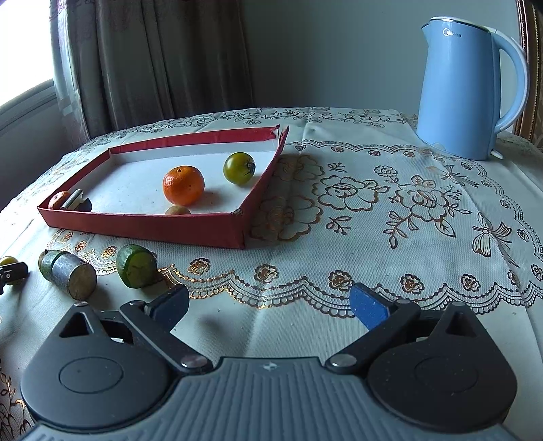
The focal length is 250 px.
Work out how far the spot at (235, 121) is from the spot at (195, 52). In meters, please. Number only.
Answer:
0.756
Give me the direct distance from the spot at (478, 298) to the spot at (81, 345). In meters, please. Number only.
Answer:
0.221
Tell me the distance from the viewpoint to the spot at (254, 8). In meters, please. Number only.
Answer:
0.906
